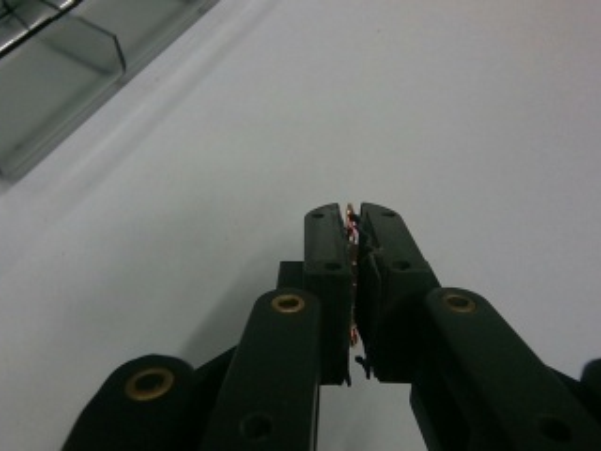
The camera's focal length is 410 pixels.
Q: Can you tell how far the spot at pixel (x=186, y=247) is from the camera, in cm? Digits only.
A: 14.7
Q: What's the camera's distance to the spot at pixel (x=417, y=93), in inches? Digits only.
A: 7.5
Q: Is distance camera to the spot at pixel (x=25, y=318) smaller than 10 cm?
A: Nope
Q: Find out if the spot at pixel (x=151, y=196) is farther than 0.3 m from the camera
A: Nope
